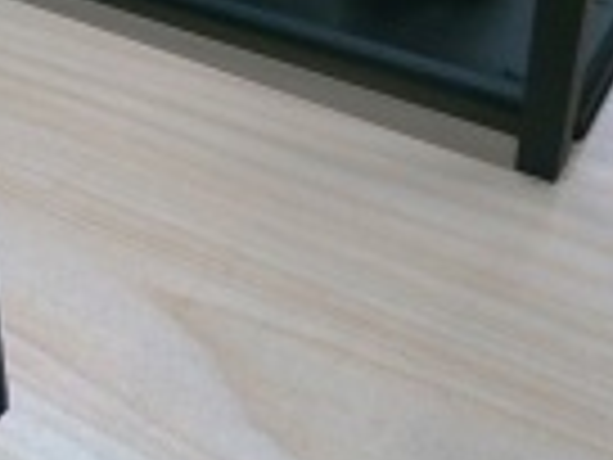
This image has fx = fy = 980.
Is the camera more than 10 centimeters away from the point at 493,453?
yes
Is the distance from the camera to the point at 214,245 greater than the distance to the point at 2,15?
no
How far would I have to move to get from the point at 119,11 to the point at 439,326 in a straight line?
They're about 13.7 centimeters apart.
Roughly how far is the point at 214,245 from the point at 137,308 in the actual scene?
I get 2.2 centimeters.
Estimate the true distance between the point at 493,453 and the point at 2,15.
Around 18.2 centimeters.
Depth estimate for the point at 119,11, please.
It's 27.3 centimeters away.
Is the separation between the point at 439,326 and the camera under 40 centimeters?
yes
